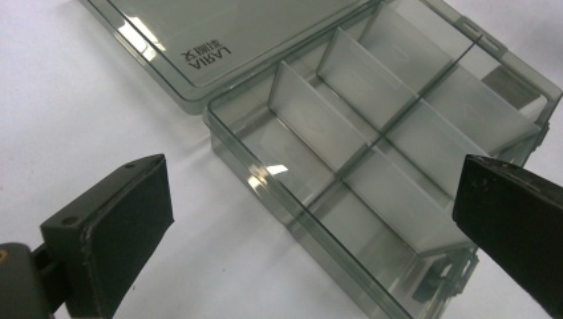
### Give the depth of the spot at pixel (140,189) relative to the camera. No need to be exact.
Its depth is about 0.07m.

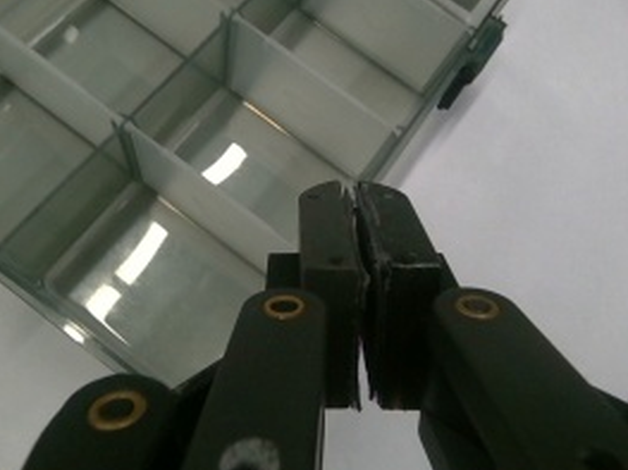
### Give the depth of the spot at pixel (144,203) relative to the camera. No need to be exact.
Its depth is about 0.18m.

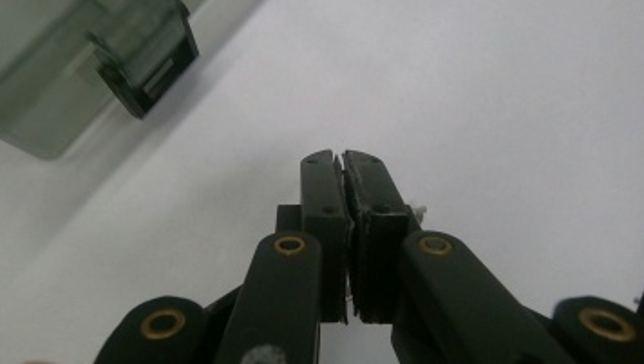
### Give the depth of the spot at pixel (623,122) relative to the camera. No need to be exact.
Its depth is about 0.16m.

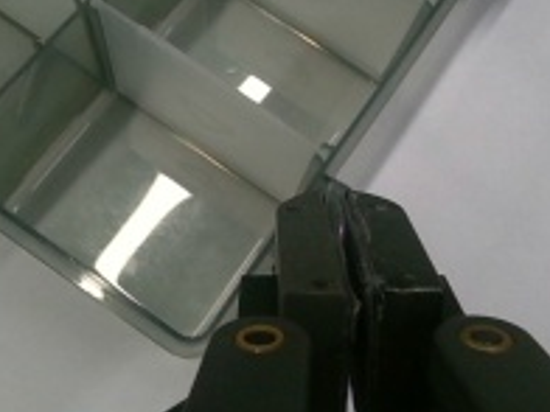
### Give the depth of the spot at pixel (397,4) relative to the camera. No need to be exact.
Its depth is about 0.16m.

